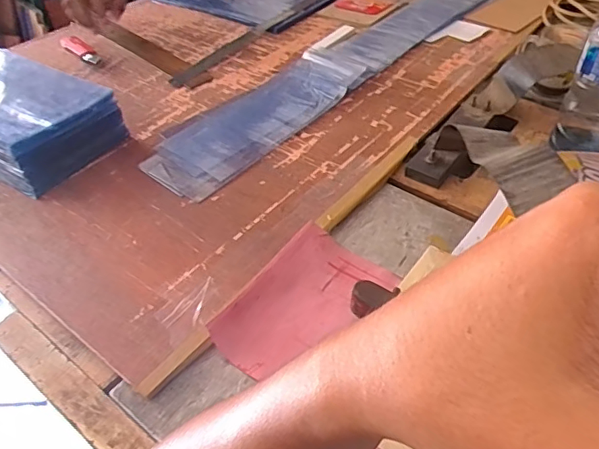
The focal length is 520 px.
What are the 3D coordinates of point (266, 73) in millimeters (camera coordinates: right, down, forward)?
(-56, -257, 883)

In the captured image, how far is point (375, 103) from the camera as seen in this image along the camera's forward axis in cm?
79.2

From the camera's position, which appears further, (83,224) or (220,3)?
(220,3)

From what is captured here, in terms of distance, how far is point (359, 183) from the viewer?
0.653 meters

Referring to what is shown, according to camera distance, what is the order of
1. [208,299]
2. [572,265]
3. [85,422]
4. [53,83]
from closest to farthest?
[572,265] → [85,422] → [208,299] → [53,83]

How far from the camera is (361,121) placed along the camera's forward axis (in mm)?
756

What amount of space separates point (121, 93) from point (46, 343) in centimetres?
46.9

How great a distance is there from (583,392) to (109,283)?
1.657ft

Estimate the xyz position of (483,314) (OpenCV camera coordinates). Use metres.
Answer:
(0.049, 0.024, 0.140)

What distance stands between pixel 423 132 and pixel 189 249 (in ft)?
1.193

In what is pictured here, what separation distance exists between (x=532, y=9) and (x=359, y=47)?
35.6 cm

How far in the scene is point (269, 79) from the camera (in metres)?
0.866

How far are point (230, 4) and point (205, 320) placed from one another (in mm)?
836

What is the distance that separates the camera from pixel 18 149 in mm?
621

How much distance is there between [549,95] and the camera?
794mm

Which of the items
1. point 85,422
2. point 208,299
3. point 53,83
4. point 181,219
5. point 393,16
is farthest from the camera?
point 393,16

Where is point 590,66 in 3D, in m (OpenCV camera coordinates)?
(0.336, -0.182, 0.600)

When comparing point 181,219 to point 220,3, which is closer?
point 181,219

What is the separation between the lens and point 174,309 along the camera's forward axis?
52.6cm

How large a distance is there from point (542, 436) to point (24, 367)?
50.8 centimetres

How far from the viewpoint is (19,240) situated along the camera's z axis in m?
0.623

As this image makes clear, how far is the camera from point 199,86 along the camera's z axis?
856 millimetres

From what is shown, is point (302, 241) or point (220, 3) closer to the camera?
point (302, 241)
